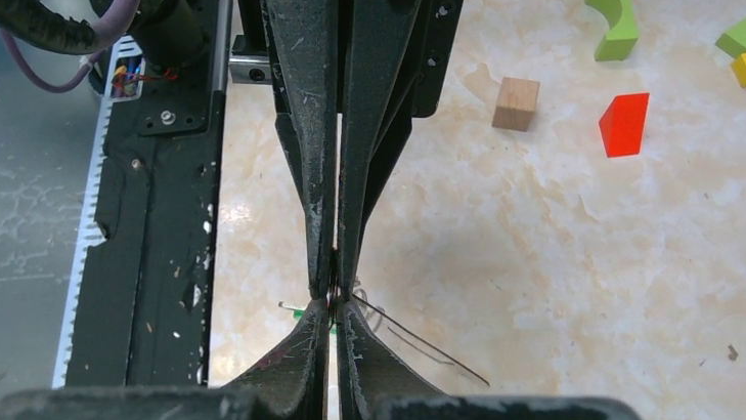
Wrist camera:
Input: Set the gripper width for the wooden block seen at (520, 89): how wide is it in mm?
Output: Around 30mm.
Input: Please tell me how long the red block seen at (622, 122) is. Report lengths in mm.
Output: Around 48mm.
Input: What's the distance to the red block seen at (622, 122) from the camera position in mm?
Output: Around 347mm.
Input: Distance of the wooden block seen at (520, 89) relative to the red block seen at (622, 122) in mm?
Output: Around 83mm.
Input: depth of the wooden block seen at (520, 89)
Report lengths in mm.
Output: Around 359mm.
